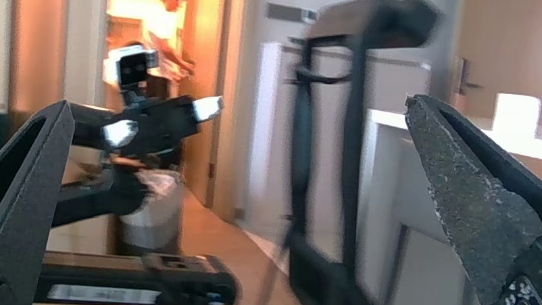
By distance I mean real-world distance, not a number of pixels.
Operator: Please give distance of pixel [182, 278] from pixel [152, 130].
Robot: About 0.9 ft
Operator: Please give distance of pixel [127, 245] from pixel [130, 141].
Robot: About 5.2 ft
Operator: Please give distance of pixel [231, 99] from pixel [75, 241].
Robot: About 4.2 ft
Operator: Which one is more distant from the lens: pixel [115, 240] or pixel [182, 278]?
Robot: Pixel [115, 240]
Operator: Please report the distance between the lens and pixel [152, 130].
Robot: About 1.7 ft
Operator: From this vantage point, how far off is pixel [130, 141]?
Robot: About 1.6 ft
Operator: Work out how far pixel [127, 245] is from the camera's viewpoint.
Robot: About 6.3 ft
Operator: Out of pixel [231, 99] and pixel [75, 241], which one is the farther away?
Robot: Pixel [231, 99]
